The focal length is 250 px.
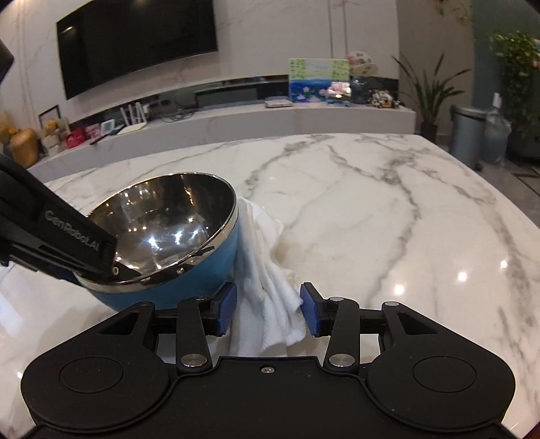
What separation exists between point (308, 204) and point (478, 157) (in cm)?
175.9

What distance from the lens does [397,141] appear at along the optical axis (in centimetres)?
47.7

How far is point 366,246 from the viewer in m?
0.225

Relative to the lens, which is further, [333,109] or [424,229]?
[333,109]

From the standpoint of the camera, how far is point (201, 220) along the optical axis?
0.201 m

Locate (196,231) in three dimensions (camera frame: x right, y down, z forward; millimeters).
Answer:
(-58, 3, 199)

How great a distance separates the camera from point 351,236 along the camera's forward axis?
0.787ft

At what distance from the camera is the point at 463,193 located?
11.50 inches

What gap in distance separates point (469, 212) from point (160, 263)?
358 millimetres

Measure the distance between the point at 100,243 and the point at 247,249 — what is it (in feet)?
0.279

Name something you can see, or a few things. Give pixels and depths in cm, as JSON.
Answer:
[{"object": "wall TV", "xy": [135, 41], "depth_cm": 112.1}, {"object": "marble table", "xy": [388, 220], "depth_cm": 25.6}, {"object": "white cloth", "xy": [267, 270], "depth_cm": 14.5}, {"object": "long white ledge", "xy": [236, 118], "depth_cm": 134.7}, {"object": "grey bin", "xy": [467, 135], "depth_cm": 118.8}]

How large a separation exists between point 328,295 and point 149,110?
1786mm

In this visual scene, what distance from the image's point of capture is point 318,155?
1.365ft

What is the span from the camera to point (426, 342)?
2.24 inches

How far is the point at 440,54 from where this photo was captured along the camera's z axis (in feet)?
4.019

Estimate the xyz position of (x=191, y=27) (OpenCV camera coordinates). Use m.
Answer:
(-0.462, -1.206, 1.126)

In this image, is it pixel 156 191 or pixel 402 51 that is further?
pixel 402 51

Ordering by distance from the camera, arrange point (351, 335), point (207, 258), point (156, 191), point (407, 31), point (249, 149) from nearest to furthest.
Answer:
point (351, 335) → point (207, 258) → point (156, 191) → point (249, 149) → point (407, 31)
